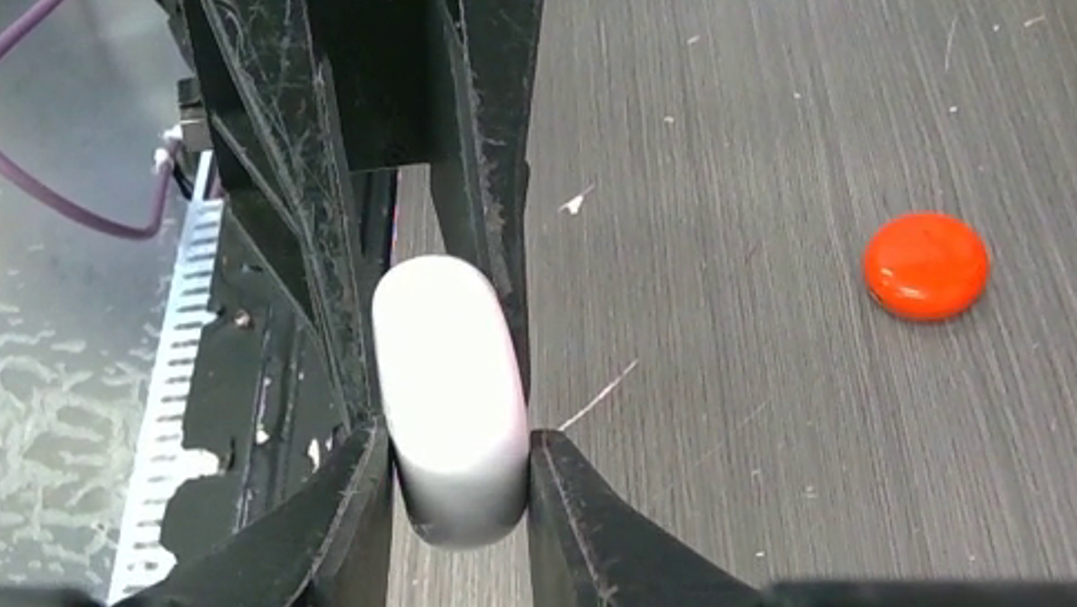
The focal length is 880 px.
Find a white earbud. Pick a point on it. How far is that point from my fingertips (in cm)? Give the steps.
Where the fingertips would meet: pixel (461, 445), depth: about 14.9 cm
White earbud: pixel (453, 398), depth: about 12.8 cm
Ahead = object depth - fingertip depth = 12.8 - 14.9 = -2.1 cm
Right of the fingertips: about -0.1 cm
Down from the fingertips: about -0.9 cm
Straight-line distance = sqrt(ahead^2 + right^2 + down^2) = sqrt((-2.1)^2 + (-0.1)^2 + (-0.9)^2) = 2.3 cm
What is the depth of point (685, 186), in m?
0.442
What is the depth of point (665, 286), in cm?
42.0
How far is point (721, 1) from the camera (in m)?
0.491
